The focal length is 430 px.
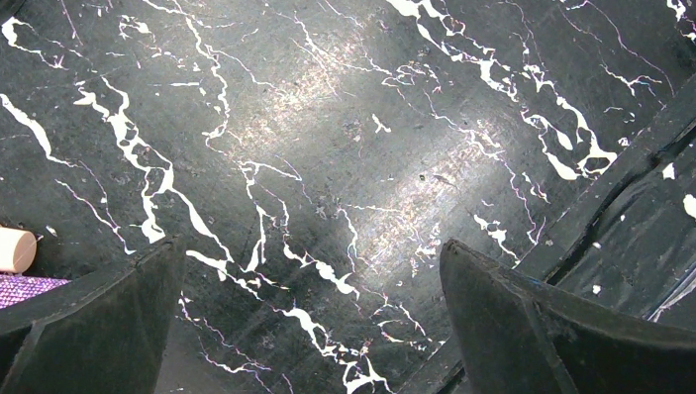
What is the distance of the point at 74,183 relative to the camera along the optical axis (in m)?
0.255

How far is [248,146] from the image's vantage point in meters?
0.271

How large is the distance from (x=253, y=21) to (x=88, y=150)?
0.438 feet

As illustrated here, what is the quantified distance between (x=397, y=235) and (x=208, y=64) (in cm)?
16.4

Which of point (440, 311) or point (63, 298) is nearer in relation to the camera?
point (63, 298)

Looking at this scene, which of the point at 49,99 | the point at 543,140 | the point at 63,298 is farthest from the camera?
the point at 543,140

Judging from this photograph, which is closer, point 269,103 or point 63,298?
point 63,298

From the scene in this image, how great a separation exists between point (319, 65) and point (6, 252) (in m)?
0.217

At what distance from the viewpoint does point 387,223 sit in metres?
0.283

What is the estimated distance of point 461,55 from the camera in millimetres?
290

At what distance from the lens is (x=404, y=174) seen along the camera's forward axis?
0.285m

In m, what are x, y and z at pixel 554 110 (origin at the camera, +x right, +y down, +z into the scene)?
(0.140, -0.059, 0.299)

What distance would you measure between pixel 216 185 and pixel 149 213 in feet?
0.148

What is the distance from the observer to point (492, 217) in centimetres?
29.3

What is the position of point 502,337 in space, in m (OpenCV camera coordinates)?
(0.036, 0.033, 0.103)

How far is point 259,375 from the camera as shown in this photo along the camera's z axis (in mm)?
272

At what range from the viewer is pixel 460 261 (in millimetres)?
132

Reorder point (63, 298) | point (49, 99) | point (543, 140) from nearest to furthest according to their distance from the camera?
1. point (63, 298)
2. point (49, 99)
3. point (543, 140)

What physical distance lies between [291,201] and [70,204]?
13.9cm

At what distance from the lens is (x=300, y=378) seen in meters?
0.275

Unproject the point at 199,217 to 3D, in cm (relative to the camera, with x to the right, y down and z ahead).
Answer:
(-9.5, 1.3, 26.6)

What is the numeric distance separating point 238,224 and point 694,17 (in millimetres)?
346

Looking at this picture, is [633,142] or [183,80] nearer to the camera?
[183,80]
